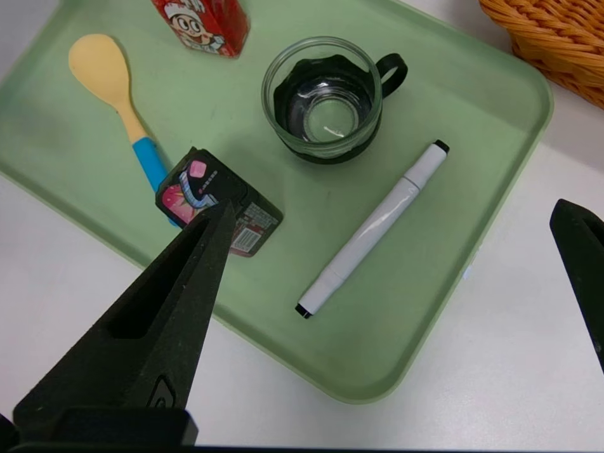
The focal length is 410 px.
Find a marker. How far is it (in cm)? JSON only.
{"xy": [379, 221], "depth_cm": 28.0}
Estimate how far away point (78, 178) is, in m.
0.315
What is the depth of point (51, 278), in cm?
30.6
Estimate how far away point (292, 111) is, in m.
0.292
